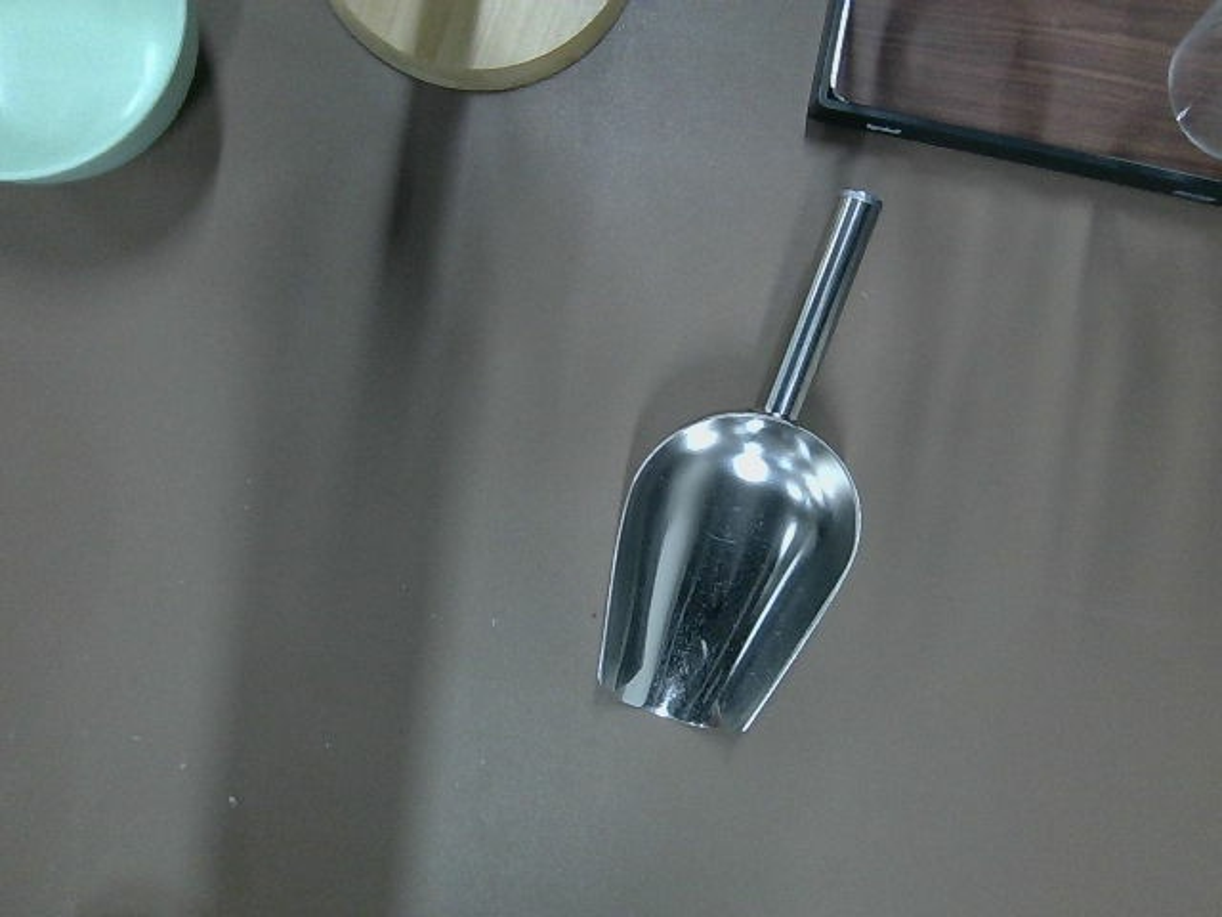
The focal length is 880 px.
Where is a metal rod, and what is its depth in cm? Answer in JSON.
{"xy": [854, 218], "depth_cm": 34.5}
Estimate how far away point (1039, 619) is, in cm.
41.1
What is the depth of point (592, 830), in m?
0.41
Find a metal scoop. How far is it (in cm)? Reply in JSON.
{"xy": [739, 520], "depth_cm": 37.5}
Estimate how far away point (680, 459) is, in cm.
36.5
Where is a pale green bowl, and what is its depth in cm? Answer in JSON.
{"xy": [96, 71], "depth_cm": 37.5}
